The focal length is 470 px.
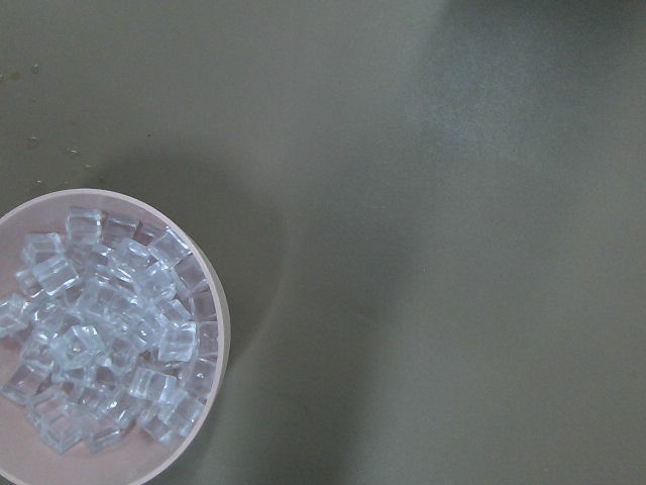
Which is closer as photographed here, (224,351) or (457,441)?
(224,351)

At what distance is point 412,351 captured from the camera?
1.211ft

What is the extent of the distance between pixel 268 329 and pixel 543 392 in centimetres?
21.9

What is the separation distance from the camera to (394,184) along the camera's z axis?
381 mm

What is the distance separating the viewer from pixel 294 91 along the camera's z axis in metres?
0.397

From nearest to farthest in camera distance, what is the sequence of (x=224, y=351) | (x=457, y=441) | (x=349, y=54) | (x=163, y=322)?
(x=224, y=351) → (x=163, y=322) → (x=457, y=441) → (x=349, y=54)

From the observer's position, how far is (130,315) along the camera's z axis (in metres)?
0.341

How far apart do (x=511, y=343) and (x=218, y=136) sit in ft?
0.960

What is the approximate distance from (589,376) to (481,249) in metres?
0.124

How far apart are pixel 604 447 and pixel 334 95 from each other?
1.129 ft

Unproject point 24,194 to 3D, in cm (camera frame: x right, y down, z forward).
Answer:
(-27.1, -4.2, 42.1)

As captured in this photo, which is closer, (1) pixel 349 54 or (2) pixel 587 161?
(2) pixel 587 161

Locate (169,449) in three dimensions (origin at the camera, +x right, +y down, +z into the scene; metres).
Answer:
(-0.106, 0.142, 0.319)

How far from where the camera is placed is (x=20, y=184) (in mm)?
422

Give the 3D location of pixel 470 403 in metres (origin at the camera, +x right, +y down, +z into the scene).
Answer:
(0.113, 0.126, 0.361)

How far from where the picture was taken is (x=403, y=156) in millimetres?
382

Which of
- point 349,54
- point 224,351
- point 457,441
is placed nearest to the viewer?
point 224,351

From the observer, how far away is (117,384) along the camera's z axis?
0.341m

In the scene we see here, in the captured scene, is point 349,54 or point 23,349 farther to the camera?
point 349,54

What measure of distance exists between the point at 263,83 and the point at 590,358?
0.342 metres

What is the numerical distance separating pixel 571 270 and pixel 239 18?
34.6cm

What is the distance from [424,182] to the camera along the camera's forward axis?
0.378 meters

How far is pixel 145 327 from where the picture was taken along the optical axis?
1.110 feet
